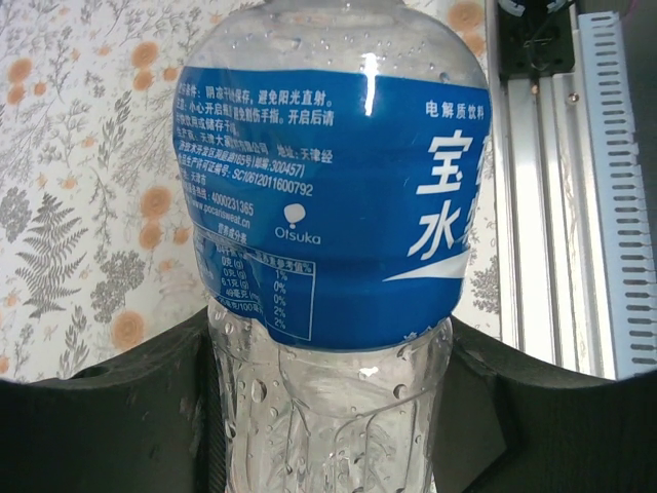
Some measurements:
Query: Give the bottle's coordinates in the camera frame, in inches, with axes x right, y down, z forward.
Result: (0.0, -0.8, 2.4)
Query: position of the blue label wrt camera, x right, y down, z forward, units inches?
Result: (0.0, -0.4, 2.5)
